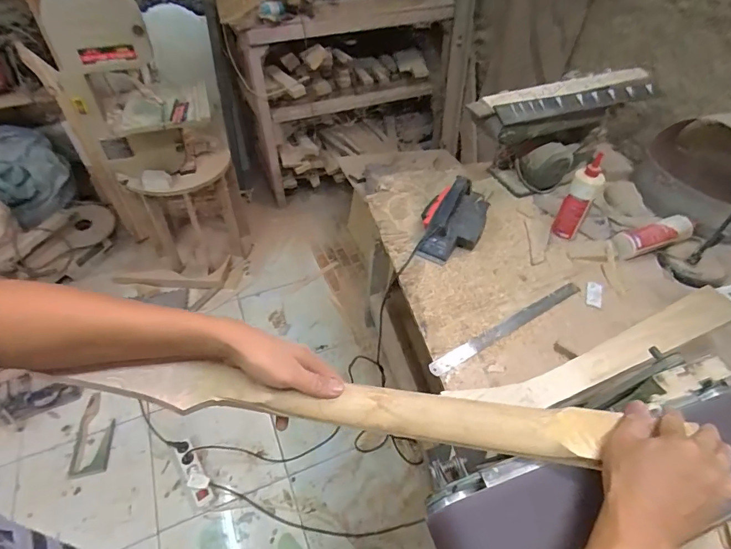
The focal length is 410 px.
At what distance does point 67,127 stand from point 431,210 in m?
1.512

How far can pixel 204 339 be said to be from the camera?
0.410 meters

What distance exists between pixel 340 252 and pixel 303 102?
72.5 centimetres

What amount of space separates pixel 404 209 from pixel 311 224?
3.806 ft

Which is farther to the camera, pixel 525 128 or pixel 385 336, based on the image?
pixel 385 336

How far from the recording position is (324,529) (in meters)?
1.235

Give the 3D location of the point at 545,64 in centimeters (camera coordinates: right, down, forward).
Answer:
(78.1, -91.1, 178.7)

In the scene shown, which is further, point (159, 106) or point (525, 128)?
point (159, 106)

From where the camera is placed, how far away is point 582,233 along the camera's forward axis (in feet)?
3.532

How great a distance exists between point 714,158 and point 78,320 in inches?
57.48

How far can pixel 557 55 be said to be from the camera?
68.94 inches

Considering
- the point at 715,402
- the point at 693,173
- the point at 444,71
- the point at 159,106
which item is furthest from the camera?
the point at 444,71

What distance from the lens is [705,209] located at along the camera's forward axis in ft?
3.470

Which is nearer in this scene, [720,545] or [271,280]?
[720,545]

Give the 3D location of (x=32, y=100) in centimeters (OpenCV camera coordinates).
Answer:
(-126.6, -66.0, 156.7)

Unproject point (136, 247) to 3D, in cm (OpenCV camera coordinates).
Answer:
(-104.2, -12.5, 187.7)

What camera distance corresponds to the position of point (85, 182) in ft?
6.583

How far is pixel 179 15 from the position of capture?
171.0 cm

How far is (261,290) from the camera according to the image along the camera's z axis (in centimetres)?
185.2

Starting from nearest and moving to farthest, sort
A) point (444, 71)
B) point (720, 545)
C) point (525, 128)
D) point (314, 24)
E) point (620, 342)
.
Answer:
1. point (720, 545)
2. point (620, 342)
3. point (525, 128)
4. point (314, 24)
5. point (444, 71)

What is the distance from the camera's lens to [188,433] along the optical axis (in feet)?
4.658

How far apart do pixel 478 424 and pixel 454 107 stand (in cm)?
209.0

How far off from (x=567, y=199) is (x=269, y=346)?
34.55 inches
